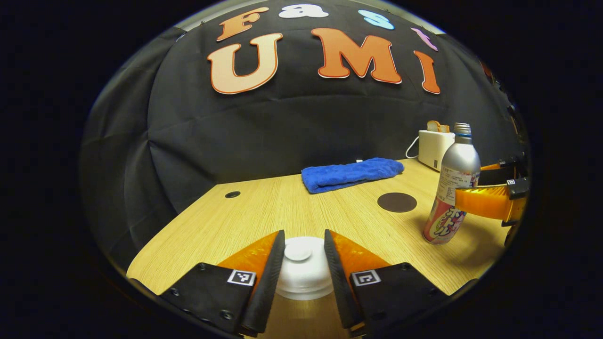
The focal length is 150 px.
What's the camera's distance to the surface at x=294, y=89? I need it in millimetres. 455
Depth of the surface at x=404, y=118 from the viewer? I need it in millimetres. 480
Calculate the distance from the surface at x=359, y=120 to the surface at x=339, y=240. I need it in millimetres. 515
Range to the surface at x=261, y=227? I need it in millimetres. 285
